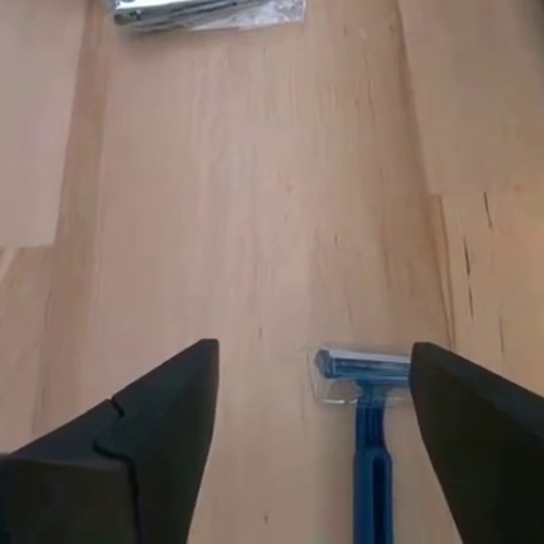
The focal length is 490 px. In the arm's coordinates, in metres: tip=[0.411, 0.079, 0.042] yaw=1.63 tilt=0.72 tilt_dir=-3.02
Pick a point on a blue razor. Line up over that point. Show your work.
Blue razor: pixel (366, 416)
Where the gripper would land: (321, 389)
Offset right in the picture ~ 0.015 m
Offset up in the picture ~ -0.009 m
Picture right, in the arm's axes = (cos(yaw), sin(yaw)) = (cos(1.63), sin(1.63)) = (-0.059, 0.998)
Picture up, in the arm's axes = (-sin(yaw), cos(yaw)) = (-0.998, -0.059)
Move = offset right * picture right + offset up * picture up = 0.015 * (-0.059, 0.998) + (-0.009) * (-0.998, -0.059) = (0.008, 0.016) m
New position = tip + move = (0.411, 0.079) + (0.008, 0.016) = (0.419, 0.095) m
Length of the move = sqrt(0.008**2 + 0.016**2) = 0.018 m
Lined up before the move (within 0.02 m)? 0.018 < 0.02, so yes
